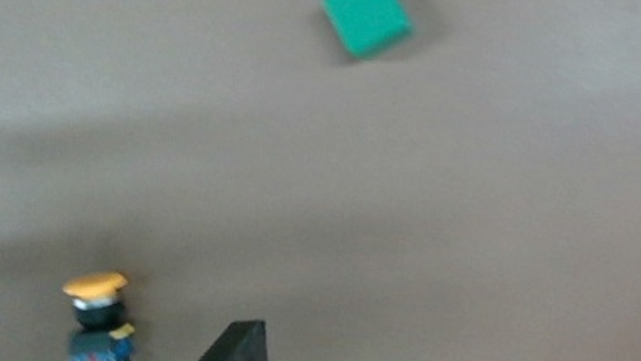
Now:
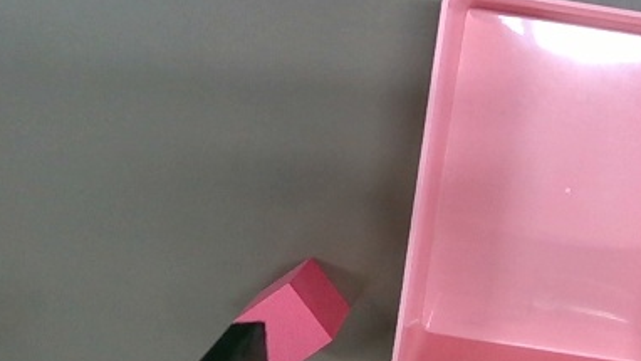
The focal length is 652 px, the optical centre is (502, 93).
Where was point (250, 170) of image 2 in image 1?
[528, 311]
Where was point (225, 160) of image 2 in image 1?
[498, 306]
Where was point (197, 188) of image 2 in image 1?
[471, 346]
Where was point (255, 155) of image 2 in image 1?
[531, 293]
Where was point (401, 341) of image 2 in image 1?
out of view
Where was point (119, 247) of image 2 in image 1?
out of view
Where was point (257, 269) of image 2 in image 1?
out of view
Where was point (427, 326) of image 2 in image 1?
out of view
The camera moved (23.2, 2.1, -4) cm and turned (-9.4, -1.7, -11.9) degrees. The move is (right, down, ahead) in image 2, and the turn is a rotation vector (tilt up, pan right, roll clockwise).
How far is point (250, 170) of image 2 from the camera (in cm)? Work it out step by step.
Match in image 1: (528, 311)
Lens distortion: small
Without the rotation = (528, 311) rotated by (9.4, 1.7, 11.9) degrees = (513, 201)
Parallax in x = 513 - 250 = 263 px
Pixels from centre = 513 - 502 = 11 px
Depth = (focal length * move right - pixels from centre * move ahead) / parallax = (652 * 23.2 - 11 * (-4)) / 263 = (15126.4 - (-44)) / 263 = 15170.4 / 263 = 57.7 cm
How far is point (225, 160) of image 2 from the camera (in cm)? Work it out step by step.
Match in image 1: (498, 306)
Lens distortion: small
Without the rotation = (498, 306) rotated by (9.4, 1.7, 11.9) degrees = (486, 190)
Parallax in x = 486 - 225 = 261 px
Pixels from centre = 486 - 502 = -16 px
Depth = (focal length * move right - pixels from centre * move ahead) / parallax = (652 * 23.2 - (-16) * (-4)) / 261 = (15126.4 - 64) / 261 = 15062.4 / 261 = 57.7 cm
